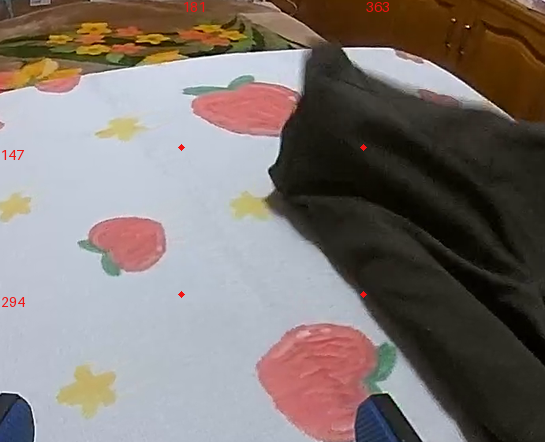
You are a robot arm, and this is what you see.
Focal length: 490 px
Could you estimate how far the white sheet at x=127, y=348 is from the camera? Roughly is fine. Close to 16 cm.
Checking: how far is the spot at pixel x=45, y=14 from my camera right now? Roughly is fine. 112 cm, roughly.
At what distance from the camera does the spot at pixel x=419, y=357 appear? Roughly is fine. Roughly 18 cm.
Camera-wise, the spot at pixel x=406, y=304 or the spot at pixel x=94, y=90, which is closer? The spot at pixel x=406, y=304 is nearer.
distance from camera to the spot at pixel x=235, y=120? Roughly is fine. It's roughly 28 cm from the lens.
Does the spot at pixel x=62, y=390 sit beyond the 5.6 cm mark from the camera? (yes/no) yes
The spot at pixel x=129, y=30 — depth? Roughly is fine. The depth is 109 cm.
